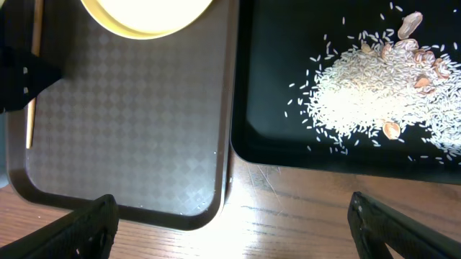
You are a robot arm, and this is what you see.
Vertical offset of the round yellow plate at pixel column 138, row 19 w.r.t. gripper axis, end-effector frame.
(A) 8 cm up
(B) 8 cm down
(A)
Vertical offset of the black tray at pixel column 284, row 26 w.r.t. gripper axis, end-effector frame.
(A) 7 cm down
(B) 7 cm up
(B)
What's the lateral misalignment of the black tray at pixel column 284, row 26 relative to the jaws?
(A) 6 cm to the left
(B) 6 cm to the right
(B)
